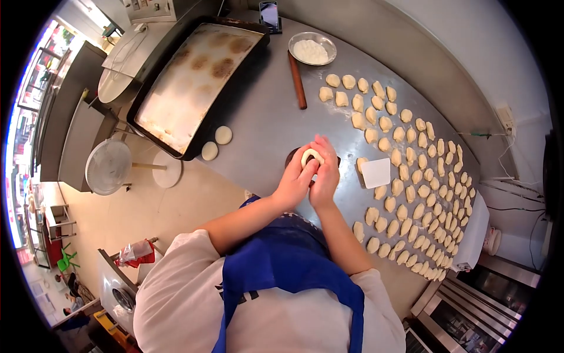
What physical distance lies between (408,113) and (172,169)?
1.616m

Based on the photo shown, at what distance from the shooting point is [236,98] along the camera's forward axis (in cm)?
62.1

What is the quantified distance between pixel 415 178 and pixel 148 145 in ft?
5.838

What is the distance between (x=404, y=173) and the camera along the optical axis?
23.20 inches

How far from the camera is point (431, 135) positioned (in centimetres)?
59.7

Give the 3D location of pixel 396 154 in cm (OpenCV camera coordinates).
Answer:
(43.7, -7.8, 58.6)

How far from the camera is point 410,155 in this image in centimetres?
59.1

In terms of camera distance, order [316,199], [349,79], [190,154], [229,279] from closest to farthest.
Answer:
[229,279], [316,199], [190,154], [349,79]

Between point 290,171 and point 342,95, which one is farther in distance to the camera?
point 342,95

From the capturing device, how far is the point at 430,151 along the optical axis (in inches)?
23.21

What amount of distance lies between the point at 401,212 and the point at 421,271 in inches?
14.86

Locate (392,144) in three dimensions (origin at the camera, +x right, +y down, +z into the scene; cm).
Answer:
(44.2, -12.1, 61.8)

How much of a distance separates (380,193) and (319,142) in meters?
0.390

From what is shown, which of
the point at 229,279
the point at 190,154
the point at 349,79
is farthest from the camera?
the point at 349,79

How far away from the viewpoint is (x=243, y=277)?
210 mm

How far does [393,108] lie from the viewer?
584 millimetres

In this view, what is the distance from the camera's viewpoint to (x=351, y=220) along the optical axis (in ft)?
2.003

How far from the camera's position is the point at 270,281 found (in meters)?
0.199

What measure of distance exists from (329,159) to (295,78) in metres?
0.432

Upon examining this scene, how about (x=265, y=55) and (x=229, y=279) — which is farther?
(x=265, y=55)

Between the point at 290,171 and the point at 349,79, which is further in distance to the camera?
the point at 349,79

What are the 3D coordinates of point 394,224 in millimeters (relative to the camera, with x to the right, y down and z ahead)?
(442, 194, 588)

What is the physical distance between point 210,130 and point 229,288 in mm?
533
